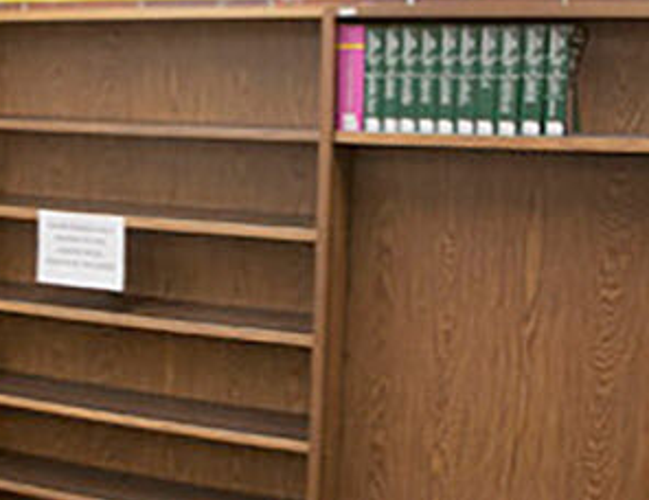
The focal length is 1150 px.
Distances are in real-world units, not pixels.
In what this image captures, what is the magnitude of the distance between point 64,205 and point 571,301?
56.5 inches

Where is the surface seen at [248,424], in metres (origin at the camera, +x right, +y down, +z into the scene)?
(-0.21, 0.48, 3.12)

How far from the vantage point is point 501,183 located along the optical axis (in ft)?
9.84

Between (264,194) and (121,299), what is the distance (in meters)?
0.52

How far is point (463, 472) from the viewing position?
3.13 m

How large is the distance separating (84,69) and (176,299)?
2.40 ft

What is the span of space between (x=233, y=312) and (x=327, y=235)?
18.2 inches

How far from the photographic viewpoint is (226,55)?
3179 mm

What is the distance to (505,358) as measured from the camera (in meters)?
3.06

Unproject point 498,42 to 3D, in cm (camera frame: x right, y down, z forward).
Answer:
(40, -48, 273)

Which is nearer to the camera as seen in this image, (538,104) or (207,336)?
(538,104)

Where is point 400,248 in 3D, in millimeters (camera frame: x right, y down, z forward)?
(199, -3, 3086)

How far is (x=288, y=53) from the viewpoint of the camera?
123 inches

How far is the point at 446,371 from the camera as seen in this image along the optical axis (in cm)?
311

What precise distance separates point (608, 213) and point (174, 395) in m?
1.32

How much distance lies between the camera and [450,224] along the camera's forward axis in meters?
3.04

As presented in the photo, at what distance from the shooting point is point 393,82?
9.15 feet

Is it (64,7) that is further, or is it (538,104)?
(64,7)

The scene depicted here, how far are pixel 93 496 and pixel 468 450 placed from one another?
3.49ft

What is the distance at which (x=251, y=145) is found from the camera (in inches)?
125
